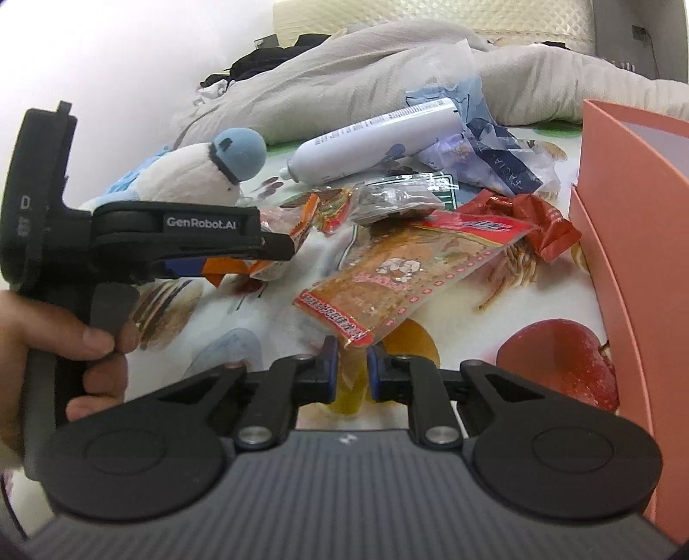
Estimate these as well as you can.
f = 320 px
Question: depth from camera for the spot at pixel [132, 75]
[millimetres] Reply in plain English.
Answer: Close to 1098 millimeters.

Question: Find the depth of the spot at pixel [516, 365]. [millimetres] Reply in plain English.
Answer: About 167 millimeters.

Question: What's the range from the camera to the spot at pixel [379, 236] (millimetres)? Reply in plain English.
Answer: Depth: 258 millimeters.

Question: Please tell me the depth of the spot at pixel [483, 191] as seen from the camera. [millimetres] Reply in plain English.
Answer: 301 millimeters, roughly.

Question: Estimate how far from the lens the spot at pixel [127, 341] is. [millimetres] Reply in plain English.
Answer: Close to 149 millimeters.

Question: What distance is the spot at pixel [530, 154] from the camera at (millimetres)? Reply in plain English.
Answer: The spot at pixel [530, 154] sits about 279 millimeters away.

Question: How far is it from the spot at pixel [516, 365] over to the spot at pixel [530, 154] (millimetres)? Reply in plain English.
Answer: Best guess: 226 millimeters.

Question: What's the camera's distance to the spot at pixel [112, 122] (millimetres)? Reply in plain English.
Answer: Estimated at 1060 millimeters.

